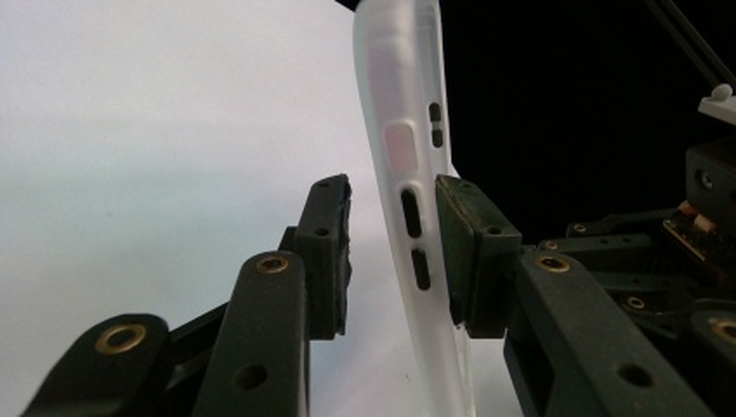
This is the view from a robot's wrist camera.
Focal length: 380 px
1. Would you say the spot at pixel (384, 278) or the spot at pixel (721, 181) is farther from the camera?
The spot at pixel (384, 278).
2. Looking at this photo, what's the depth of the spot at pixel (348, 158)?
312 mm.
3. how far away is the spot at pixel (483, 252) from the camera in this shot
80 mm.
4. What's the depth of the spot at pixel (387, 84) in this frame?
67 mm.
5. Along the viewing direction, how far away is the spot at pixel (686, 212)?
166 mm.
